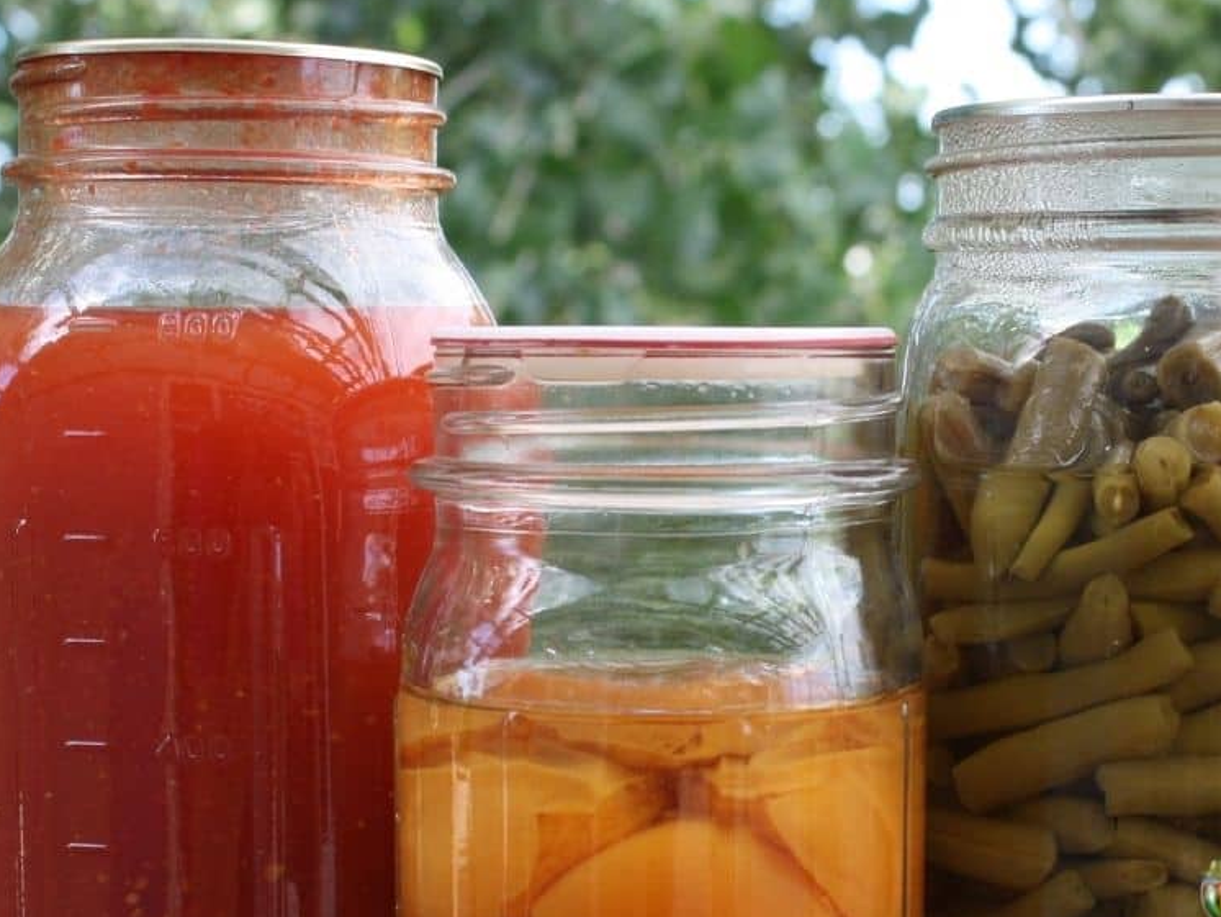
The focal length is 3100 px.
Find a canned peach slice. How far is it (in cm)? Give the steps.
Location: (508, 834)
Edges: (405, 883), (644, 775)
Apparent span = √((644 - 405)² + (883 - 775)²) = 262 px
Physical span ≈ 4.1 cm
Depth = focal length · physical span / apparent span = 3100 · 4.1 / 262 = 48.5 cm
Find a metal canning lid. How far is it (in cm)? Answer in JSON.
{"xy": [1195, 130], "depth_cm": 50.4}
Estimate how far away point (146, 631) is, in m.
0.53
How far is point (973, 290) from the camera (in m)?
0.54
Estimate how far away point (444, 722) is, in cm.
49.4
